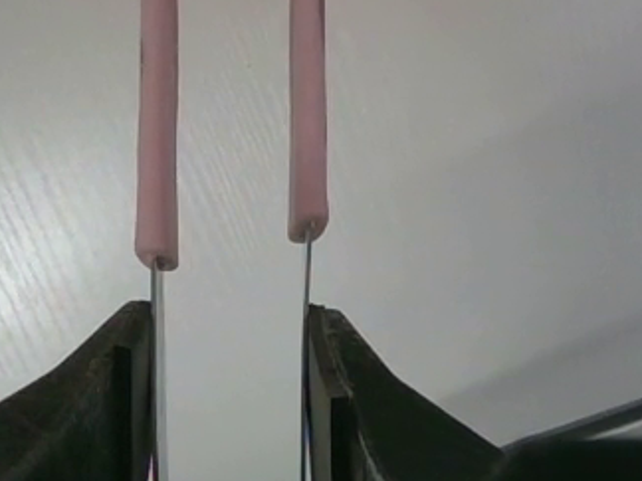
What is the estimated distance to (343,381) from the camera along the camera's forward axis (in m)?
0.10

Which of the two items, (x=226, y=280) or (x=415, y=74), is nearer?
(x=415, y=74)

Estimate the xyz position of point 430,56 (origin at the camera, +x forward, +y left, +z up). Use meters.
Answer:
(0.303, -0.038, 0.065)

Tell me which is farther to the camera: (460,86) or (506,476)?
(460,86)

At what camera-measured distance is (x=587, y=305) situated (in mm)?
361

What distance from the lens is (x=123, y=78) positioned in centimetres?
28.6

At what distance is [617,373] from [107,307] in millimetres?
217

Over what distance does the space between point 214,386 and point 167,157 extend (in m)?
0.22

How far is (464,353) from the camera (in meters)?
0.36

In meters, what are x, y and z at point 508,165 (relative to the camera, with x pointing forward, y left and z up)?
(0.326, -0.069, 0.028)

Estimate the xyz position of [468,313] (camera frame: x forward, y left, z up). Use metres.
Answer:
(0.352, -0.059, -0.029)

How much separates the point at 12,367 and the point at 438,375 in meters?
0.17

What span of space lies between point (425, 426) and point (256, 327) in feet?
0.82

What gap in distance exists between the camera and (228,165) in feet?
1.00

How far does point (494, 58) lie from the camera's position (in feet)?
1.01

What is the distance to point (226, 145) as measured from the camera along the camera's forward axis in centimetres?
30.3

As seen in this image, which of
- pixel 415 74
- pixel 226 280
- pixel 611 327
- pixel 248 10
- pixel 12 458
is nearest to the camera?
pixel 12 458

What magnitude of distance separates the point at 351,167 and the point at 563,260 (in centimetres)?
9.8

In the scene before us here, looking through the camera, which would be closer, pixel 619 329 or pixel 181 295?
pixel 181 295

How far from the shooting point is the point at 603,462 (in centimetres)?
3.5

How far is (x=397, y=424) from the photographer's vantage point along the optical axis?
3.55 inches

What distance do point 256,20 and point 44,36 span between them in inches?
2.76

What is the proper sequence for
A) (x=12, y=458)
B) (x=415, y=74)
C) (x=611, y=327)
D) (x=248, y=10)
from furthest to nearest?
(x=611, y=327)
(x=415, y=74)
(x=248, y=10)
(x=12, y=458)
